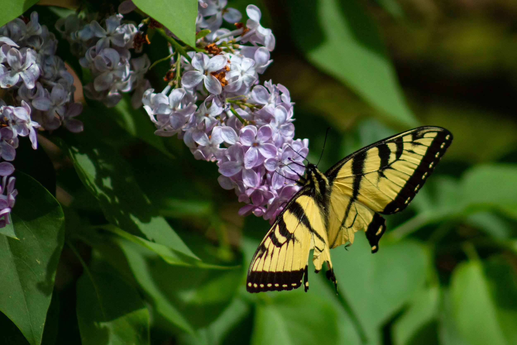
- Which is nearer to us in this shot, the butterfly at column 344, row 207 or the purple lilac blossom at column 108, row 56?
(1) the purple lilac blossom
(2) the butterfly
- 1
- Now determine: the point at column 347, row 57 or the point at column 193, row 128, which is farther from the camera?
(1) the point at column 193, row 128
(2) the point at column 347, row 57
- 2
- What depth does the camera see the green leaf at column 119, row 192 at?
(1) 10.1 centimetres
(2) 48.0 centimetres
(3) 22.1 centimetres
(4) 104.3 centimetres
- 3
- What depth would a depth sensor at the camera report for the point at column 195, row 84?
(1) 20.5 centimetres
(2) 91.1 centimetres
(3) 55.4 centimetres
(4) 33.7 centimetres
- 1
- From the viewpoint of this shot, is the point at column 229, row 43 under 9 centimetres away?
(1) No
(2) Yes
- 1
